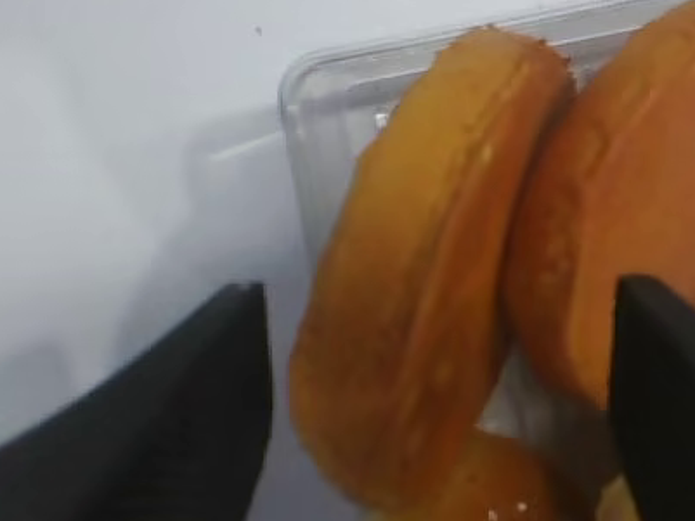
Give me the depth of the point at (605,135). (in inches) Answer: 5.8
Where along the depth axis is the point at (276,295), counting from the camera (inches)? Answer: 9.3
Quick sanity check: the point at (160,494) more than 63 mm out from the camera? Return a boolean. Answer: True
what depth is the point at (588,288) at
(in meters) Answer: 0.154
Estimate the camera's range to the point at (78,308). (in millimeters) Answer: 242
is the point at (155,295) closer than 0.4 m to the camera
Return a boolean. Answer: True
